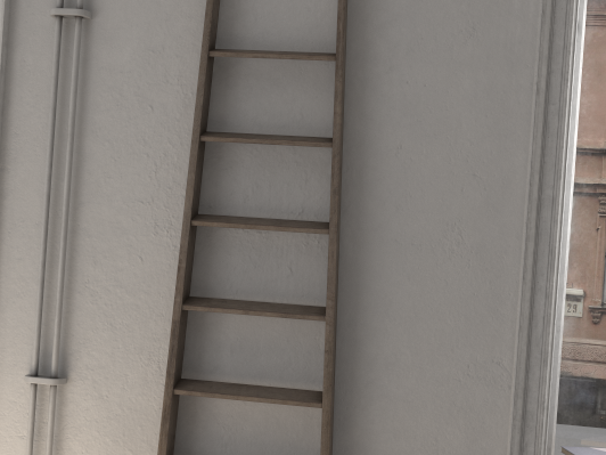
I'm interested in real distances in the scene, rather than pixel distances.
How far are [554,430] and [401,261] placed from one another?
91cm

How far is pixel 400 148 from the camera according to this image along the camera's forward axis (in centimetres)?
307

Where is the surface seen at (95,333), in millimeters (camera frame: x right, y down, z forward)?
(-658, 335, 3161)

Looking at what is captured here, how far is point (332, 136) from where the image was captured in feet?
10.2

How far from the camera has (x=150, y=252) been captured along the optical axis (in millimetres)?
3149

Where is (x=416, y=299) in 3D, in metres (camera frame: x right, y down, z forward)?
(0.34, 0.22, 3.05)

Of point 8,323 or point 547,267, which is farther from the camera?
point 8,323

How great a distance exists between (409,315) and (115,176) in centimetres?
101

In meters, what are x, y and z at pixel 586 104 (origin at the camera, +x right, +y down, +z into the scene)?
(0.96, -0.42, 3.51)

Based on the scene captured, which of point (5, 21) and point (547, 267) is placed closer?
point (547, 267)

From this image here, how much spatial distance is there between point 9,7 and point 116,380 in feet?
4.07

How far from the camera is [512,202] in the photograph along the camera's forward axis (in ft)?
9.92

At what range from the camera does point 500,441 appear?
3.00 m

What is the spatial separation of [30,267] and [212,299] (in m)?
0.61

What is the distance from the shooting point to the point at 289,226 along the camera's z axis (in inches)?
118

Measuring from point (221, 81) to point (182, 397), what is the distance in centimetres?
99

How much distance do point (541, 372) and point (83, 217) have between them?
1480 mm

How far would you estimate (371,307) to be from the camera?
10.0 ft

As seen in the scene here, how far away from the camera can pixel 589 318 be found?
348 cm

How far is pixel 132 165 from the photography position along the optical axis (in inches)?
125
